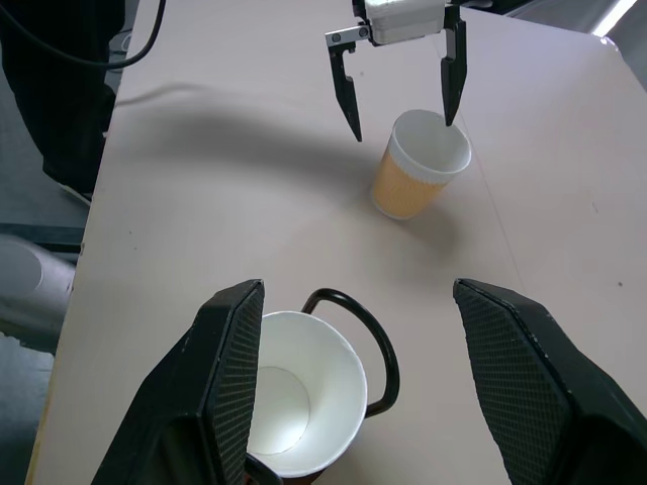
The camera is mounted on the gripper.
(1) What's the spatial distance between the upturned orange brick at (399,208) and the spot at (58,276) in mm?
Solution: I can't see the upturned orange brick here.
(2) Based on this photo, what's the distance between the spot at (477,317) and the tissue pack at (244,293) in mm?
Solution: This image doesn't seem to have a tissue pack in it.
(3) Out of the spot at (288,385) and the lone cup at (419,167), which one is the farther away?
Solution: That's the lone cup at (419,167).
